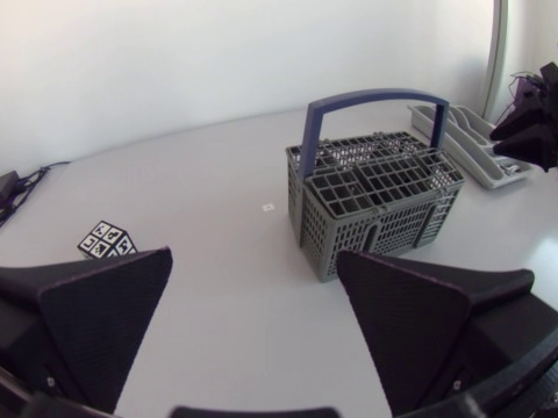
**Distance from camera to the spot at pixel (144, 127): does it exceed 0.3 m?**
yes

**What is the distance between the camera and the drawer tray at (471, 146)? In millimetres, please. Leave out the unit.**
542

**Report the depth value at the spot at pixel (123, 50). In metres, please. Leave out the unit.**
0.481

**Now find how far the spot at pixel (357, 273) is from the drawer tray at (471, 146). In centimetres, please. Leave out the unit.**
67.7

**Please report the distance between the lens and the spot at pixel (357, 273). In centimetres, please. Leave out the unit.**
9.5

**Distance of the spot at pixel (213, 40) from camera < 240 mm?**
no

